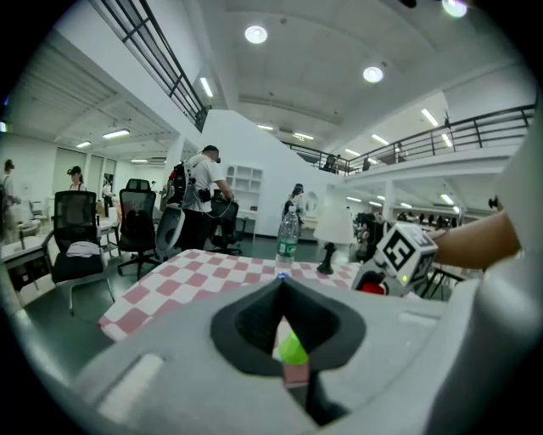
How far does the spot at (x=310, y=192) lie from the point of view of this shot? 3.381m
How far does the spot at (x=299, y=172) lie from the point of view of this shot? 3.258m
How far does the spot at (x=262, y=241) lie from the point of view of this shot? 3.047m
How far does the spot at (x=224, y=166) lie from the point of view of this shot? 2.881m
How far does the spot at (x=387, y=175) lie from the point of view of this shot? 2.871m
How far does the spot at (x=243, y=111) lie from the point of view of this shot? 4.876m
